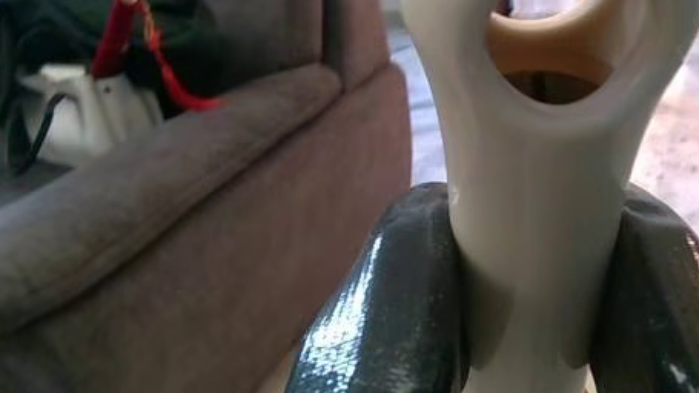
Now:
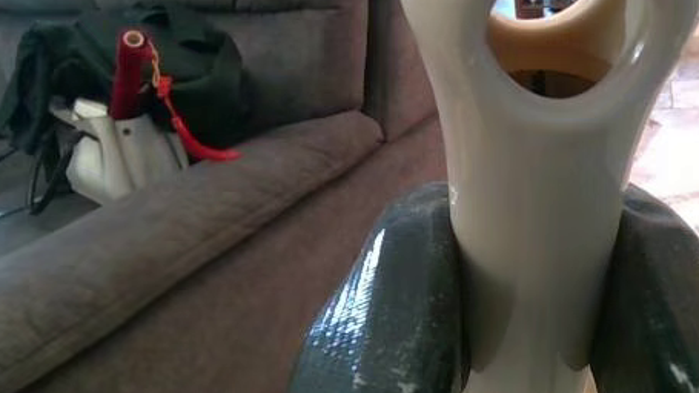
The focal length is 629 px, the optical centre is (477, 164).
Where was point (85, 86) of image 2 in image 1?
[54, 52]
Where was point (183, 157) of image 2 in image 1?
[158, 113]
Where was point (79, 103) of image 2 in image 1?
[48, 69]
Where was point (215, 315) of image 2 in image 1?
[219, 241]
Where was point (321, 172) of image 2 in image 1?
[297, 115]
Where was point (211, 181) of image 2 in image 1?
[202, 125]
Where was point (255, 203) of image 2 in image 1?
[245, 141]
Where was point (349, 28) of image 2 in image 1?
out of view
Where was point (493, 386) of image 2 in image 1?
on the gripper
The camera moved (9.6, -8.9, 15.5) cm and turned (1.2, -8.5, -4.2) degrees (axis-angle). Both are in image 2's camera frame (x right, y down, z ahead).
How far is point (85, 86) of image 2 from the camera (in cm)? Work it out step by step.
Same point in image 1: (54, 52)
Lens distortion: small
Without the rotation = (54, 52) rotated by (-1.2, 8.5, 4.2) degrees = (187, 49)
Shift in x = 187 - 85 = 102 px
Pixels from centre = 187 - 477 = -290 px
Depth = (focal length · move right - pixels from centre · move ahead) / shift = (629 · 9.6 - (-290) · 15.5) / 102 = (6038.4 - (-4495)) / 102 = 10533.4 / 102 = 103.3 cm
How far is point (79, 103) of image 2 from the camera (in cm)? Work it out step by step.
Same point in image 1: (48, 69)
Lens distortion: small
Without the rotation = (48, 69) rotated by (-1.2, 8.5, 4.2) degrees = (181, 64)
Shift in x = 181 - 79 = 102 px
Pixels from centre = 181 - 477 = -296 px
Depth = (focal length · move right - pixels from centre · move ahead) / shift = (629 · 9.6 - (-296) · 15.5) / 102 = (6038.4 - (-4588)) / 102 = 10626.4 / 102 = 104.2 cm
